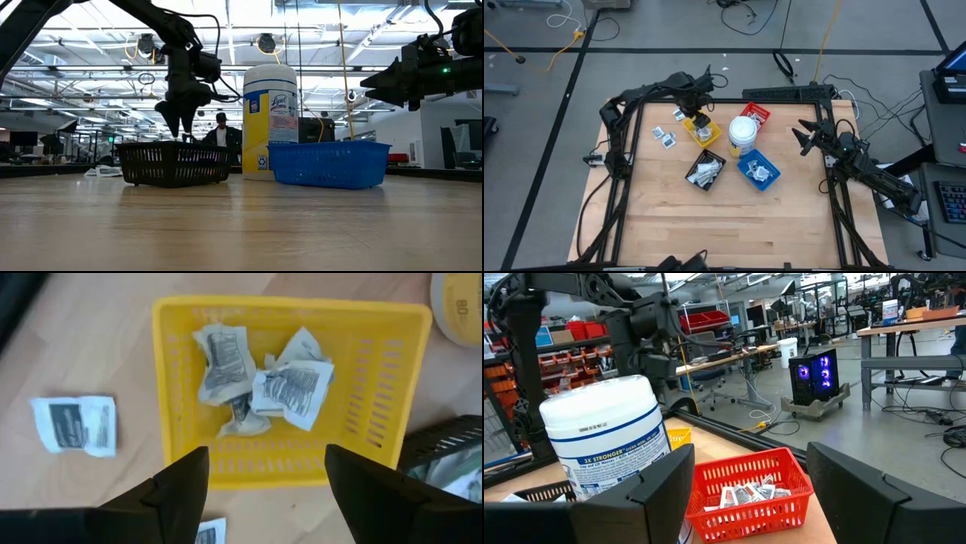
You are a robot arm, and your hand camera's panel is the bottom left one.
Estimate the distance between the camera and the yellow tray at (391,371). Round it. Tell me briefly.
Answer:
It's 16cm away.
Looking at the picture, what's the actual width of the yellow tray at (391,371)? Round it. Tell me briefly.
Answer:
15cm wide.
